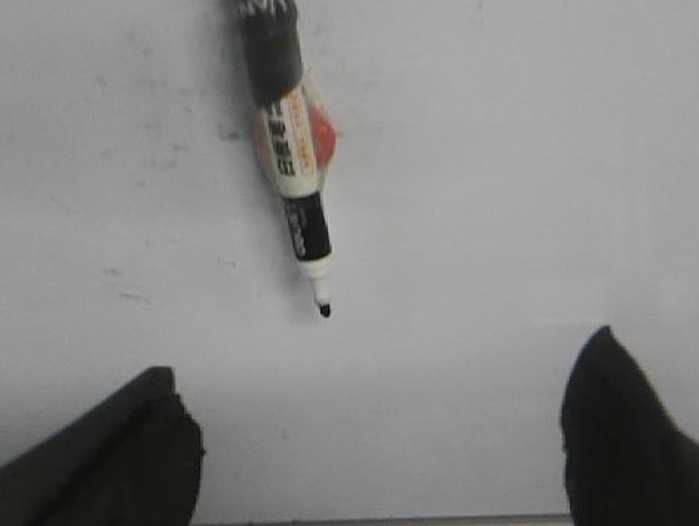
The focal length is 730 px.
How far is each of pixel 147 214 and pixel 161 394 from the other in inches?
8.03

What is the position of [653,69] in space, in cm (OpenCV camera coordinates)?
(11.5, -7.3, 27.1)

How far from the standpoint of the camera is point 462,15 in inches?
10.27

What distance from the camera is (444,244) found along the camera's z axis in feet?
0.997

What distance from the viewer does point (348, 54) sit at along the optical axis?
0.267m

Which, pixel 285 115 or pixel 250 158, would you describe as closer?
pixel 285 115

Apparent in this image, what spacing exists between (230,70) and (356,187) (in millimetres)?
66

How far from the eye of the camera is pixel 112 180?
0.948 feet

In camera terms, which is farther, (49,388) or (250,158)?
(49,388)

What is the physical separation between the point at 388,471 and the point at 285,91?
20.5 cm

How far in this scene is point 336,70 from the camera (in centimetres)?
27.0

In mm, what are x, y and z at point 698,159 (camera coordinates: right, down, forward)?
(140, -42, 288)

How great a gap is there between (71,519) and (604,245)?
267 millimetres

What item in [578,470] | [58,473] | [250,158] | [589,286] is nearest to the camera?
[58,473]

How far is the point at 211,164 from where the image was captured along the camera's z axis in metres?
0.287

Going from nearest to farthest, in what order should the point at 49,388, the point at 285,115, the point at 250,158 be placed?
1. the point at 285,115
2. the point at 250,158
3. the point at 49,388

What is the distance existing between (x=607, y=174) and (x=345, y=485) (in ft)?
0.650

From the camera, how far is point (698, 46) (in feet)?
0.877

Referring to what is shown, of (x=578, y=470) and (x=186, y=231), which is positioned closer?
(x=578, y=470)

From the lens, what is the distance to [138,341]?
32.4 centimetres

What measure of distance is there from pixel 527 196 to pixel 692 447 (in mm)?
218

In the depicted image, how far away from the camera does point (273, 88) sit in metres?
0.246

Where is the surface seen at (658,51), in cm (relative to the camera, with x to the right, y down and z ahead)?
(11.5, -7.9, 26.8)
